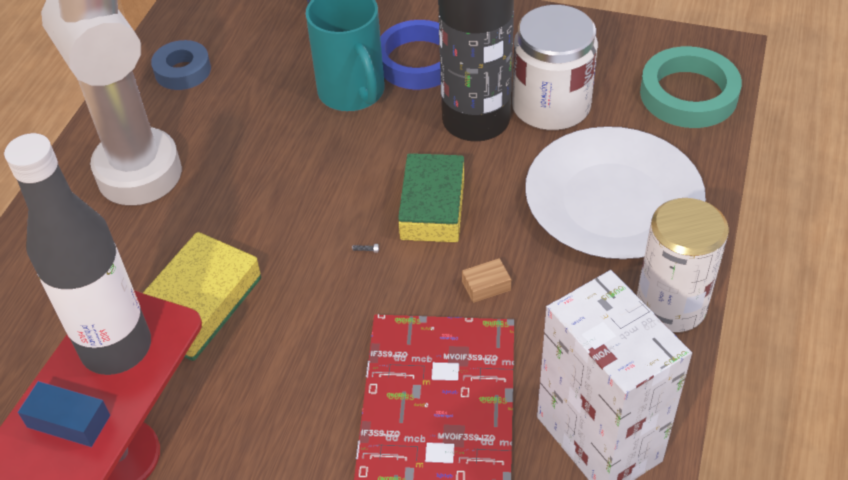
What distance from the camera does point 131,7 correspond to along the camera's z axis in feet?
7.676

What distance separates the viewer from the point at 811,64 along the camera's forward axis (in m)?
2.322

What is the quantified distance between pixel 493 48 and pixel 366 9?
0.592 ft

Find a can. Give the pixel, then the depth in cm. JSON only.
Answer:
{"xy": [682, 261], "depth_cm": 93.2}

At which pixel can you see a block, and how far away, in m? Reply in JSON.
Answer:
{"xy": [486, 280], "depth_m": 1.040}

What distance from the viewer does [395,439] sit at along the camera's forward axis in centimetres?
94.3

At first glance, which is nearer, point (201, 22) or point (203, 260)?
point (203, 260)

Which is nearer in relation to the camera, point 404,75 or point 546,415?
point 546,415

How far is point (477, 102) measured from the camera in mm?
1141

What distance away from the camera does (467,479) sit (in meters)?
0.916

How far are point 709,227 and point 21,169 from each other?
55.8 centimetres

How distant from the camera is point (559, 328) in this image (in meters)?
0.833

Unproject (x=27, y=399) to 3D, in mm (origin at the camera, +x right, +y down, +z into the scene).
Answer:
(-309, 124, 848)

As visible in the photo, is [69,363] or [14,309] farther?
[14,309]

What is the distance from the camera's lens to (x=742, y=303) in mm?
1927

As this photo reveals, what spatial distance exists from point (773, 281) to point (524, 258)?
102.6cm

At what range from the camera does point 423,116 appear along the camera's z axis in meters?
1.214

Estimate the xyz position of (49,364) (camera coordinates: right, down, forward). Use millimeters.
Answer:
(-309, 103, 896)

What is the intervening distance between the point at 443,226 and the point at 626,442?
316 millimetres
